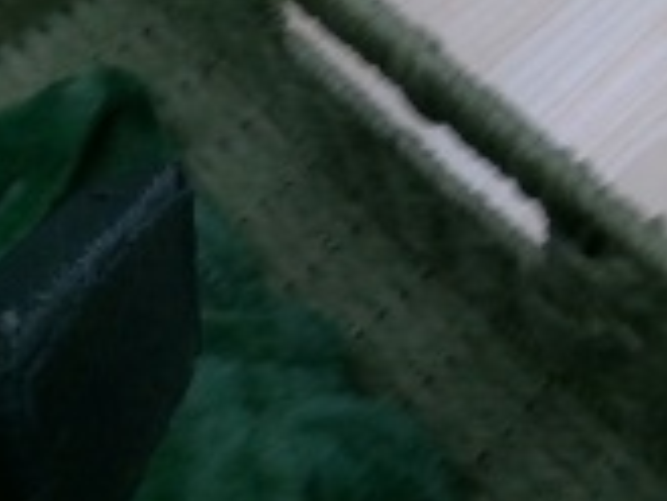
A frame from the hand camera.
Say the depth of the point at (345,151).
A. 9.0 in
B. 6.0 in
A
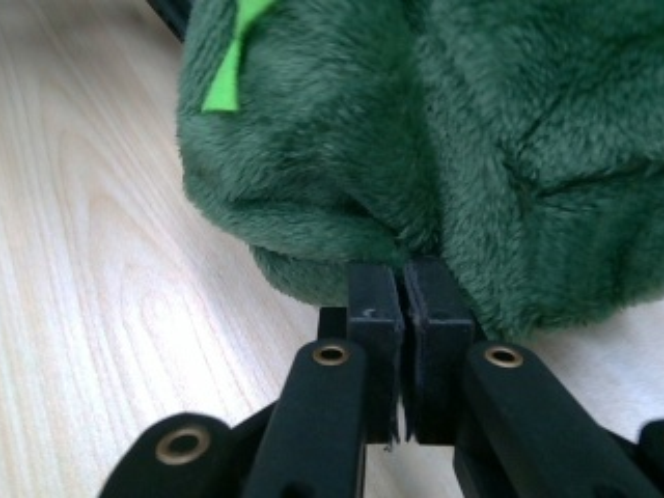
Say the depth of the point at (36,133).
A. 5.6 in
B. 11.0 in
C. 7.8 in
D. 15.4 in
C
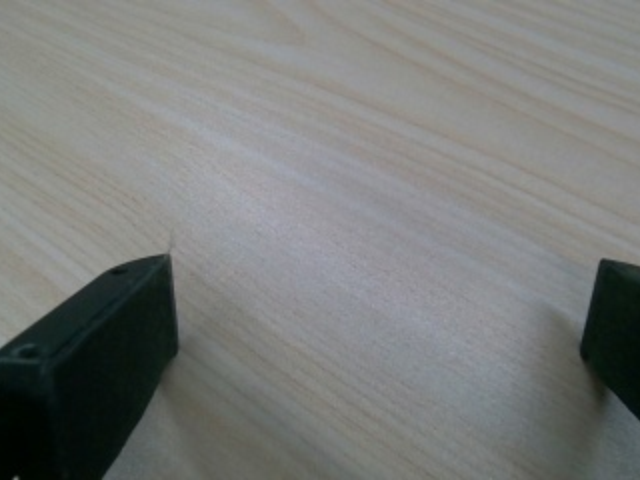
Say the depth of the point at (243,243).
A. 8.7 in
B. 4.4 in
B
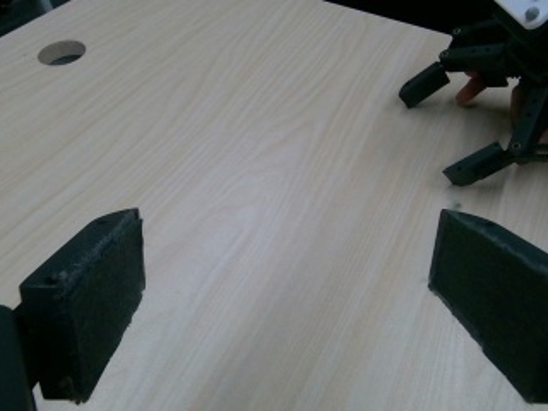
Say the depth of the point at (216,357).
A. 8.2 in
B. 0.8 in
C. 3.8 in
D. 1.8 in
A
